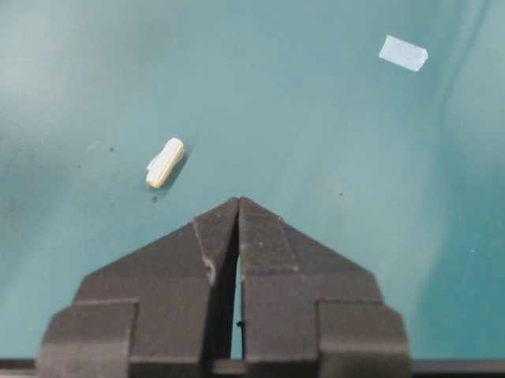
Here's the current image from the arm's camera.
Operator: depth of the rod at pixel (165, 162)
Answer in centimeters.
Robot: About 22.3 centimeters.
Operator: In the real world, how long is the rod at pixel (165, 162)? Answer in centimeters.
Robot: About 2.5 centimeters.
